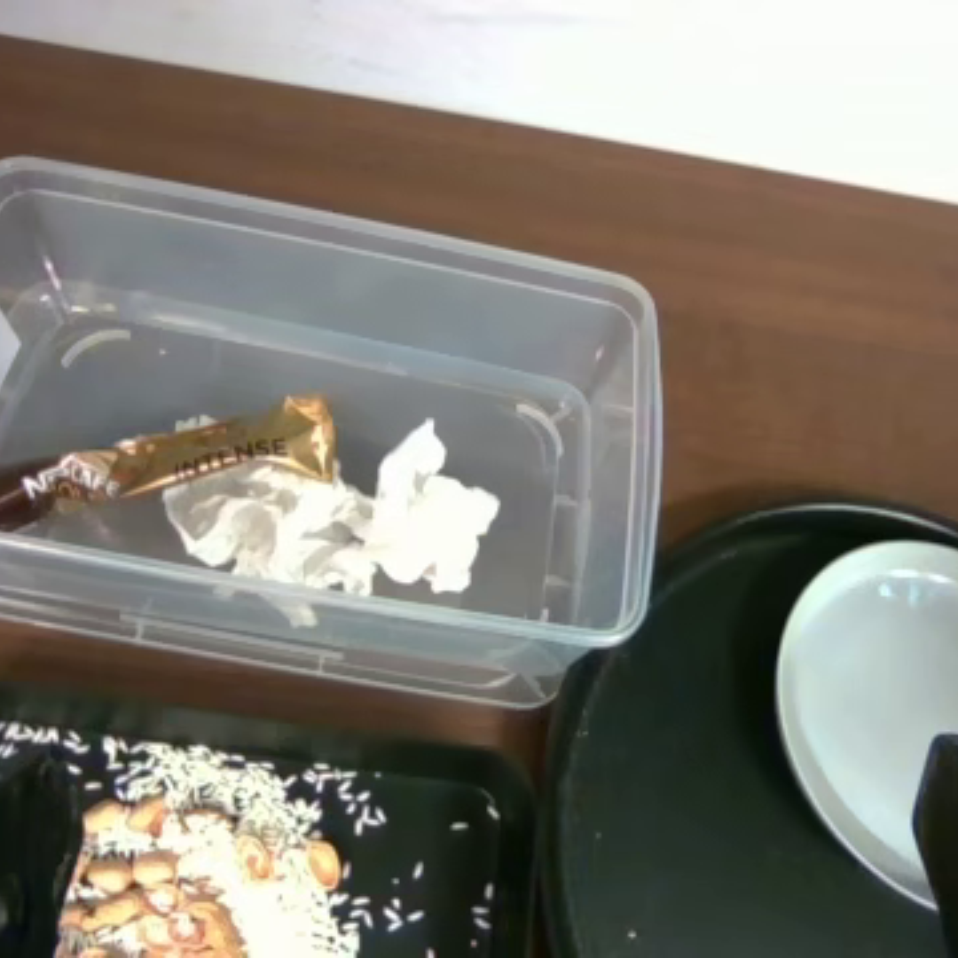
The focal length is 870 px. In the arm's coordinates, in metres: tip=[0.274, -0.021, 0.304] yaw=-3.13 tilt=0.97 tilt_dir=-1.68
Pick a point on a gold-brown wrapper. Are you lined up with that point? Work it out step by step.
Gold-brown wrapper: pixel (286, 437)
Spot straight below the gripper: (379, 912)
Error right in the picture ≈ -0.060 m
Error up in the picture ≈ 0.197 m
Picture right, in the arm's axes = (cos(yaw), sin(yaw)) = (cos(-3.13), sin(-3.13)) = (-1.000, -0.012)
Picture up, in the arm's axes = (-sin(yaw), cos(yaw)) = (0.012, -1.000)
Move = error right × picture right + error up × picture up = -0.060 × (-1.000, -0.012) + 0.197 × (0.012, -1.000) = (0.062, -0.196) m
New position = tip + move = (0.274, -0.021) + (0.062, -0.196) = (0.336, -0.217) m
Length of the move = √(0.062² + (-0.196)²) = 0.206 m
Lined up (within 0.02 m)? 0.206 ≥ 0.02, so no
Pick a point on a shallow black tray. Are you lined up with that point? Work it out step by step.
Shallow black tray: pixel (695, 863)
Spot straight below the gripper: (379, 912)
Error right in the picture ≈ 0.143 m
Error up in the picture ≈ 0.021 m
Picture right, in the arm's axes = (cos(yaw), sin(yaw)) = (cos(-3.13), sin(-3.13)) = (-1.000, -0.012)
Picture up, in the arm's axes = (-sin(yaw), cos(yaw)) = (0.012, -1.000)
Move = error right × picture right + error up × picture up = 0.143 × (-1.000, -0.012) + 0.021 × (0.012, -1.000) = (-0.143, -0.023) m
New position = tip + move = (0.274, -0.021) + (-0.143, -0.023) = (0.131, -0.044) m
Length of the move = √((-0.143)² + (-0.023)²) = 0.145 m
Lined up (within 0.02 m)? 0.145 ≥ 0.02, so no
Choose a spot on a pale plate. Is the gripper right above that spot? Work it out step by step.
Pale plate: pixel (924, 647)
Spot straight below the gripper: (379, 912)
Error right in the picture ≈ 0.283 m
Error up in the picture ≈ 0.131 m
Picture right, in the arm's axes = (cos(yaw), sin(yaw)) = (cos(-3.13), sin(-3.13)) = (-1.000, -0.012)
Picture up, in the arm's axes = (-sin(yaw), cos(yaw)) = (0.012, -1.000)
Move = error right × picture right + error up × picture up = 0.283 × (-1.000, -0.012) + 0.131 × (0.012, -1.000) = (-0.281, -0.134) m
New position = tip + move = (0.274, -0.021) + (-0.281, -0.134) = (-0.007, -0.155) m
Length of the move = √((-0.281)² + (-0.134)²) = 0.311 m
Lined up (within 0.02 m)? 0.311 ≥ 0.02, so no
